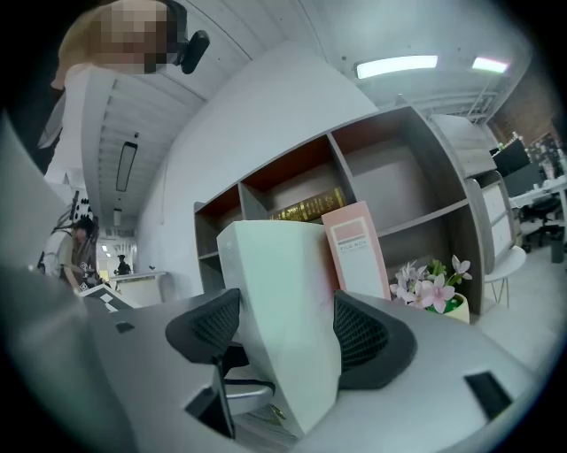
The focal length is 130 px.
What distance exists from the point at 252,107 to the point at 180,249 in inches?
45.15

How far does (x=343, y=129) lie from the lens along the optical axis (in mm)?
283

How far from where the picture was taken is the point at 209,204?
0.515m

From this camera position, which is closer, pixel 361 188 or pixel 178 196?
pixel 361 188

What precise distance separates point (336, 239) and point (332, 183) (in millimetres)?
311

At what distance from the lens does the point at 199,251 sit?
52.0 cm

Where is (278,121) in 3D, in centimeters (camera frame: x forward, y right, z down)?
(53.9, -2.5, -49.8)

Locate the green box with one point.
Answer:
(283, 301)

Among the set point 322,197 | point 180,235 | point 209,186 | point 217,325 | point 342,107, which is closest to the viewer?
point 217,325

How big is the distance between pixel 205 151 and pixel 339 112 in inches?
35.97

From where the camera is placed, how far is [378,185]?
342 millimetres

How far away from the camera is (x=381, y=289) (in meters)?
0.130

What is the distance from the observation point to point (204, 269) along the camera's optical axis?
0.512m

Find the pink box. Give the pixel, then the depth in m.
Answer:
(354, 253), 0.147 m

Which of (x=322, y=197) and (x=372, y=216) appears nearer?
(x=322, y=197)

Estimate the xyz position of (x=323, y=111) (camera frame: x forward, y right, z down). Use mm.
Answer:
(437, 163, -470)

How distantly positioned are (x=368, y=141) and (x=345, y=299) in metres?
0.462

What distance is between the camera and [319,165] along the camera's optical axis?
1.420 feet

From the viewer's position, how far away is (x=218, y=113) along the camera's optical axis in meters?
0.855
